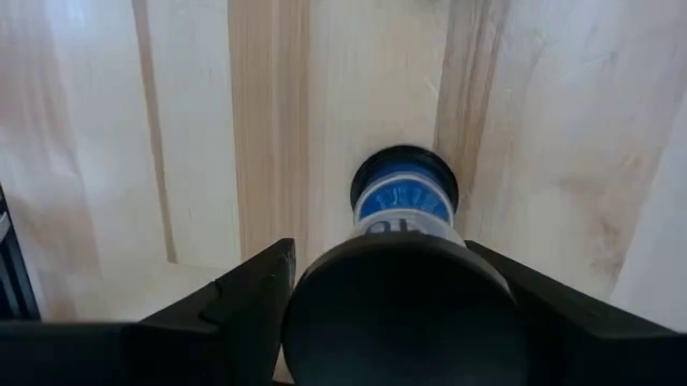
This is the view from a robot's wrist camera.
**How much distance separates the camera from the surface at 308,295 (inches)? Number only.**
3

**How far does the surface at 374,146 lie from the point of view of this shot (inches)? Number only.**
6

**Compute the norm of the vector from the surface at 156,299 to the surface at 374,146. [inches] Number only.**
6

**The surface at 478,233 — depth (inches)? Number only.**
6

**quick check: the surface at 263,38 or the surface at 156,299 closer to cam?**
surface at 263,38

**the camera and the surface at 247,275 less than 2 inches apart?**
no

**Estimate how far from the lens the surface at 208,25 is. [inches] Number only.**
6

